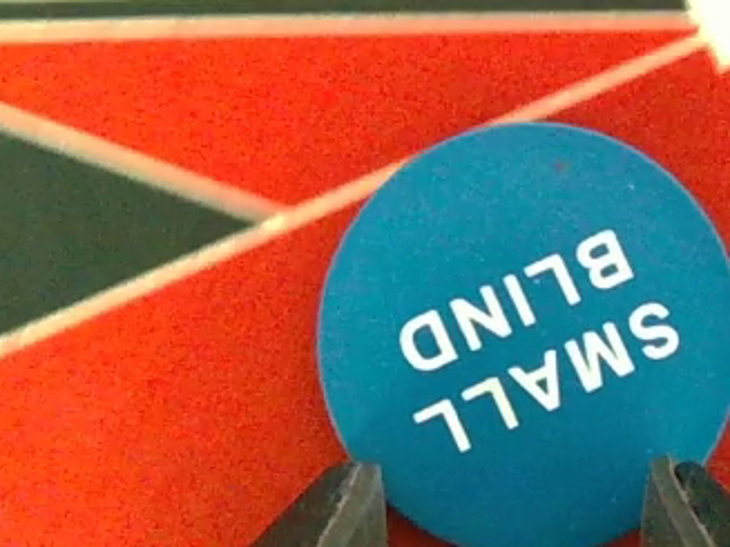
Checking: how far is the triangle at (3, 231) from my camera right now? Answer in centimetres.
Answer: ~9.8 centimetres
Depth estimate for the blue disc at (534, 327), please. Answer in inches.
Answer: ~3.8 inches
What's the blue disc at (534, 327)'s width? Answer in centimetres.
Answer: ~4.6 centimetres
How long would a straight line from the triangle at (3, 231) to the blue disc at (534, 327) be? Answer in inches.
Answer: ~2.4 inches
